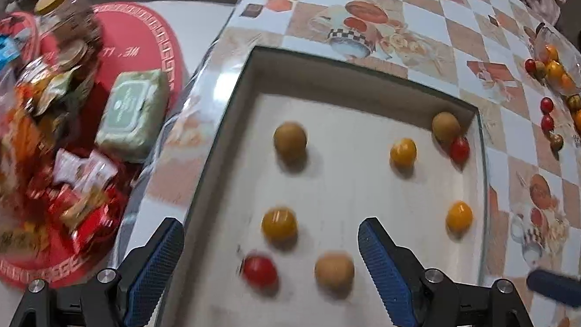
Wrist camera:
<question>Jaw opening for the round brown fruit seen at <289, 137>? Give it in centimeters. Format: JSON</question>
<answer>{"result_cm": 2.4}</answer>
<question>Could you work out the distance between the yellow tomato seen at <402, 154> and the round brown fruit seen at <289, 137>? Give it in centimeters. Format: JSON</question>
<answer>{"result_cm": 8.9}</answer>
